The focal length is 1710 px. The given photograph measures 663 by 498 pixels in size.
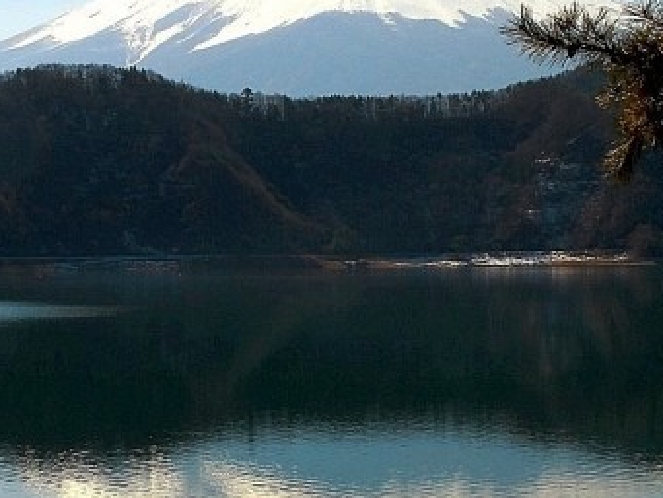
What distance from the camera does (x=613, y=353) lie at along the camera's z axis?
6915 cm

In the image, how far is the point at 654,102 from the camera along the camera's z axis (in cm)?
1262

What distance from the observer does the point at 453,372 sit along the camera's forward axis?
201 ft

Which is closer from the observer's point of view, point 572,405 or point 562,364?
point 572,405

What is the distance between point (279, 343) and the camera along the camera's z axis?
2945 inches

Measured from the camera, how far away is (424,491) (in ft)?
117

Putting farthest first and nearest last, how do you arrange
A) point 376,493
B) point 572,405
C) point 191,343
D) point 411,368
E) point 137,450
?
point 191,343
point 411,368
point 572,405
point 137,450
point 376,493

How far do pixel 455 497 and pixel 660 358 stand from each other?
32.4m

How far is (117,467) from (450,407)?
14027mm

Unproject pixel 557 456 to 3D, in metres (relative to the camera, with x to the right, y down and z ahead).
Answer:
(5.36, 4.92, 40.79)

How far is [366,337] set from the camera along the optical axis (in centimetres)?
7738

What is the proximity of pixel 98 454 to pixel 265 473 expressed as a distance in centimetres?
545

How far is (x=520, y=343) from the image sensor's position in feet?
243

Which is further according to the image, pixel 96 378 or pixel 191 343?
pixel 191 343

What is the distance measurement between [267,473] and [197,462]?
2.73 metres

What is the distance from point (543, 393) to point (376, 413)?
7968mm

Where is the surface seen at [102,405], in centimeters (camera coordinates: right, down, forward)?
(-710, 484, 5262)

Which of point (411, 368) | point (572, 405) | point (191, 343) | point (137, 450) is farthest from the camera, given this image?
point (191, 343)

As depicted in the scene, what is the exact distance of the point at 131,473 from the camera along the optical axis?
3854cm

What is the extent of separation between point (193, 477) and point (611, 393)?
20.6m

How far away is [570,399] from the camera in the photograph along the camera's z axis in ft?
175

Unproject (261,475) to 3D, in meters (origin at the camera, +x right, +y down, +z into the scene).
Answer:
(-1.57, 5.06, 38.11)
